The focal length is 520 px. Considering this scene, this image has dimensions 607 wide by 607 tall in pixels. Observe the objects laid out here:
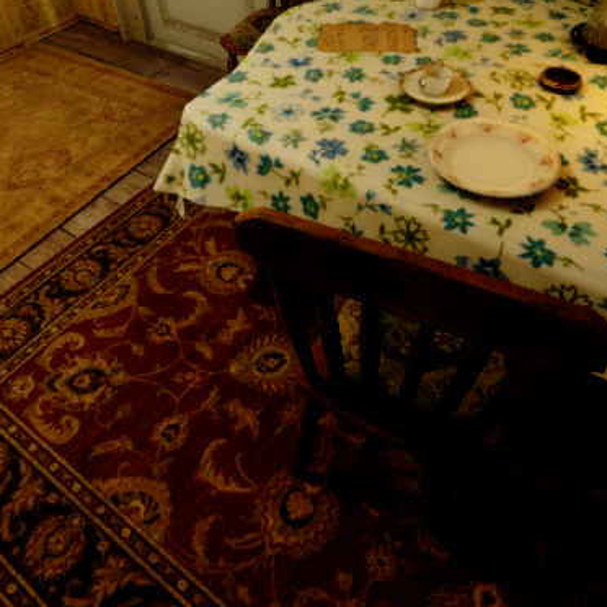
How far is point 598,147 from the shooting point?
1.24 meters

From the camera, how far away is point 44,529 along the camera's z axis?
160 centimetres

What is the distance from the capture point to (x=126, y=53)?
3434 mm

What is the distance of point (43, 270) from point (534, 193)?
1963 millimetres

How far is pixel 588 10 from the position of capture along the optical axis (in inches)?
67.1

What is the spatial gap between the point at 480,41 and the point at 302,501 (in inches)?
60.2

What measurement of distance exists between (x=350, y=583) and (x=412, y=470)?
1.19 feet

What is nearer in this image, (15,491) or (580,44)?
(580,44)

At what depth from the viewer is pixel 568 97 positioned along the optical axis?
1382mm

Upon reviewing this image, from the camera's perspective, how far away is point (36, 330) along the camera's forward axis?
203cm

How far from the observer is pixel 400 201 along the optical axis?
1.17 meters

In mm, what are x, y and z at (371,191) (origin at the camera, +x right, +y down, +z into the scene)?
(157, -265, 1201)

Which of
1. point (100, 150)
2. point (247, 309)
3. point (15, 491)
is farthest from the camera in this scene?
point (100, 150)

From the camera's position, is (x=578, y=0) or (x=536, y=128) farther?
(x=578, y=0)

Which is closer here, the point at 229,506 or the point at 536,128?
the point at 536,128

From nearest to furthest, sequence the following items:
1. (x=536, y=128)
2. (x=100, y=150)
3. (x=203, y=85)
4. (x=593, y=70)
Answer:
(x=536, y=128) < (x=593, y=70) < (x=100, y=150) < (x=203, y=85)

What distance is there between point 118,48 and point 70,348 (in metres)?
2.50

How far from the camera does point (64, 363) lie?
1941mm

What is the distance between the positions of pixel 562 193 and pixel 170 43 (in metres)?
3.13

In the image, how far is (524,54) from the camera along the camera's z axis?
1.53 m

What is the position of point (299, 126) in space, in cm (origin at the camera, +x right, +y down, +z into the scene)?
(-1, -47, 134)

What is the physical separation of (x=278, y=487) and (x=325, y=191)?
0.92m

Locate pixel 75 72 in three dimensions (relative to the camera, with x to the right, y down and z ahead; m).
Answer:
(-1.48, -1.51, 3.26)
